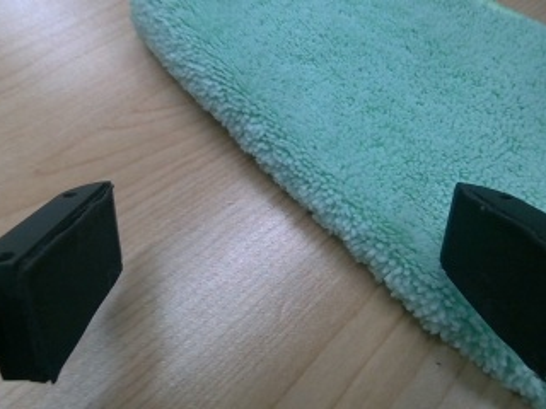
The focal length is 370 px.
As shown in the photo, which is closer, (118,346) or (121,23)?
(118,346)

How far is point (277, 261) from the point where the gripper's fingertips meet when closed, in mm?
16

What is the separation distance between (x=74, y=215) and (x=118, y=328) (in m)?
0.043

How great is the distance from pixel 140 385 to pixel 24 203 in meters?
0.069

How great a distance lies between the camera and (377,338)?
105 mm

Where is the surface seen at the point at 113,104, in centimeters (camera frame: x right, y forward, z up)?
(-6.0, 13.6, 3.8)

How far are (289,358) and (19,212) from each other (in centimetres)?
9.5

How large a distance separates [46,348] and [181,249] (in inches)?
2.07

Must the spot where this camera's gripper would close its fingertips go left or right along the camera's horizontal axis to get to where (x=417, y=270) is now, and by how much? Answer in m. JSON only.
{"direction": "right", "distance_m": 0.031}

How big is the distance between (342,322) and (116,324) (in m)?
0.063

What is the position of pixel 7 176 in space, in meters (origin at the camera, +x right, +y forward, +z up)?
(-0.089, 0.119, 0.009)

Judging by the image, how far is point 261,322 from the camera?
4.12 inches

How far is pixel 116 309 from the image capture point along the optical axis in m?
0.103

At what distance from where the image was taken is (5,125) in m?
0.129

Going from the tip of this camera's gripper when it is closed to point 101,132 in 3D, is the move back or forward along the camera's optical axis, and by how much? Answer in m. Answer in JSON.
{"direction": "forward", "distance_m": 0.018}

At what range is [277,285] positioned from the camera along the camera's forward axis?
0.360 ft

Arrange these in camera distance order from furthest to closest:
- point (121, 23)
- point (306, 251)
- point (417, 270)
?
point (121, 23) > point (306, 251) > point (417, 270)

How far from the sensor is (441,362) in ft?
0.339

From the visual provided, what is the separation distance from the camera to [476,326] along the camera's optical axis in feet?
0.295

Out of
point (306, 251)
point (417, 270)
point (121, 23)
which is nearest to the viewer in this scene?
point (417, 270)

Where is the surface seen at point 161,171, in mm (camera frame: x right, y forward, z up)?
(-38, 125, 11)

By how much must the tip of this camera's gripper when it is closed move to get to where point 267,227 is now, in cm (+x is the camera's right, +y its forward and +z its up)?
(-0.7, 0.6, -0.5)

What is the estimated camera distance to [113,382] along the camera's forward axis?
95mm

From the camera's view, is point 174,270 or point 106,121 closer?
point 174,270

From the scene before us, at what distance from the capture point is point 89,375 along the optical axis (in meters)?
0.095

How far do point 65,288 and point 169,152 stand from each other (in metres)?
0.070

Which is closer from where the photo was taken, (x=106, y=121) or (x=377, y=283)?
(x=377, y=283)
